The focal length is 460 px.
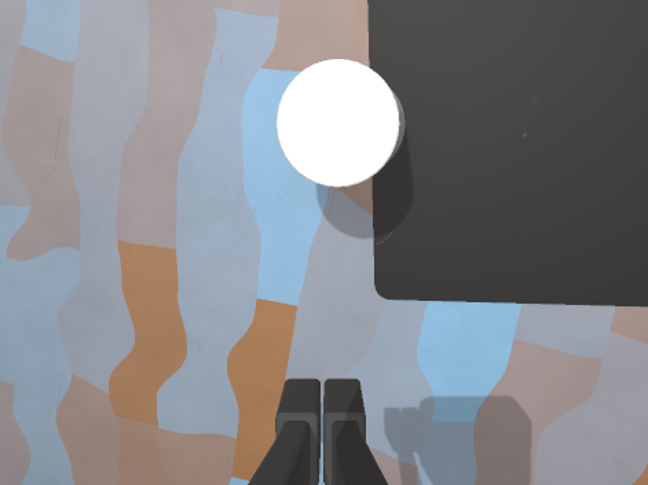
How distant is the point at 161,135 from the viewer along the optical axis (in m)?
0.306

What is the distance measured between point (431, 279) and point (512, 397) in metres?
0.096

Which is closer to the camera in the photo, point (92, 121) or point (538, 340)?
point (538, 340)

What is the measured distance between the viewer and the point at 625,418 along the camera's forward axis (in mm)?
287

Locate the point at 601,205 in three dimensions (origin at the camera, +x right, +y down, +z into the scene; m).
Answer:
(0.159, -0.021, 0.259)

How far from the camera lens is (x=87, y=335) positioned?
0.358m

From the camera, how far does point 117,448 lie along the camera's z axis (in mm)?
379

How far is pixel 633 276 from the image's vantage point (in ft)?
0.870

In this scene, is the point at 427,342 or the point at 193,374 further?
the point at 193,374

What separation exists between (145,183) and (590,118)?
0.919 ft

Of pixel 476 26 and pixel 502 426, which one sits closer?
pixel 476 26

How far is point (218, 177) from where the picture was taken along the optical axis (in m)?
0.305

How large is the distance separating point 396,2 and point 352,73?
0.087 metres

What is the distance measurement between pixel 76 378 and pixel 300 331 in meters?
0.194

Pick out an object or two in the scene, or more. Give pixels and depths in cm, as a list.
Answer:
- cylinder (339, 122): 20.8 cm

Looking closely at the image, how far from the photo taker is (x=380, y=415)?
0.323 m

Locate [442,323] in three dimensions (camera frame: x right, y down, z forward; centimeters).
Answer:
(7.7, 5.3, 29.7)

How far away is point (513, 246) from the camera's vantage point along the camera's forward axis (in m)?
0.275
